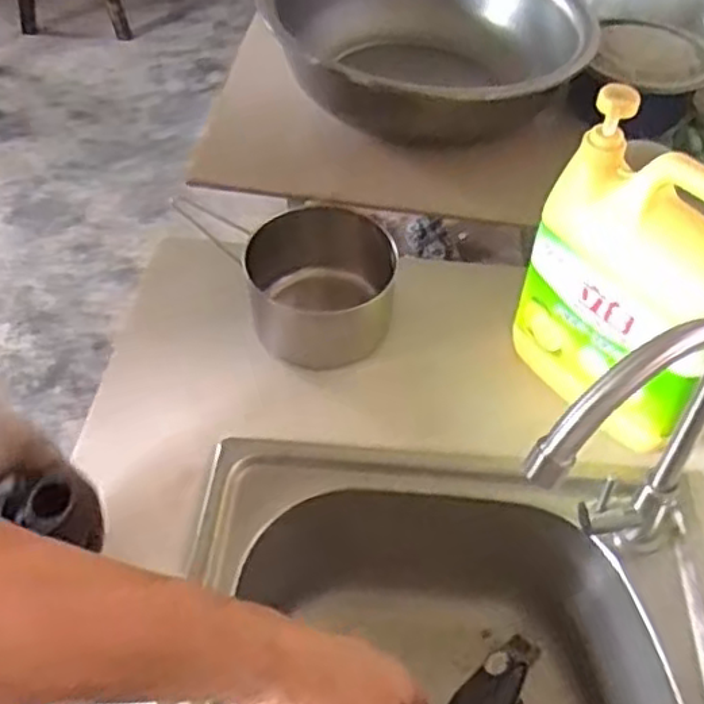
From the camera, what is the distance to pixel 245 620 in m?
0.39

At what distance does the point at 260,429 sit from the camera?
27.94 inches

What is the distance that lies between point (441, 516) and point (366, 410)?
0.12 metres

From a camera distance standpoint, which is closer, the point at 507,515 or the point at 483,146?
the point at 507,515

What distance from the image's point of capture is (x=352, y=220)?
0.76m

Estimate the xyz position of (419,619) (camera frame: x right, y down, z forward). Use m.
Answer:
(0.071, 0.275, 0.840)

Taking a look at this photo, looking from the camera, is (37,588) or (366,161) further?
(366,161)

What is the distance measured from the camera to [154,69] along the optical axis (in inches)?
100.82

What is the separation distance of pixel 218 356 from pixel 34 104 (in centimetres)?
207.2

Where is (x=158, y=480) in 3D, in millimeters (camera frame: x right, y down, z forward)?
(-158, 104, 669)

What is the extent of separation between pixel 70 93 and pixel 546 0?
1.92 m

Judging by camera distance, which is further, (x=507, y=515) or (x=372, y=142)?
(x=372, y=142)

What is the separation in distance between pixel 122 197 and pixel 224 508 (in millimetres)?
1615

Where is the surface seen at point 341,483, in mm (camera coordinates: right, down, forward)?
(-8, 111, 690)

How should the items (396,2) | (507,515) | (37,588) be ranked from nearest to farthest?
(37,588), (507,515), (396,2)

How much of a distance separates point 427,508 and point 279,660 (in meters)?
0.33

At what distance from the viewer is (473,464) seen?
27.65 inches

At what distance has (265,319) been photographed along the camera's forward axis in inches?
29.87

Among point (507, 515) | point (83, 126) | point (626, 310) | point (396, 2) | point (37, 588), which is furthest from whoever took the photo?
point (83, 126)

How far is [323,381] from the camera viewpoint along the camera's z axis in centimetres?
74.5

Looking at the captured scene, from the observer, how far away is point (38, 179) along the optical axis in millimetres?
2153

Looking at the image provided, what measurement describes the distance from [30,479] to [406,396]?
328mm

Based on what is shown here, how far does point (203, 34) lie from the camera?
270.4 centimetres
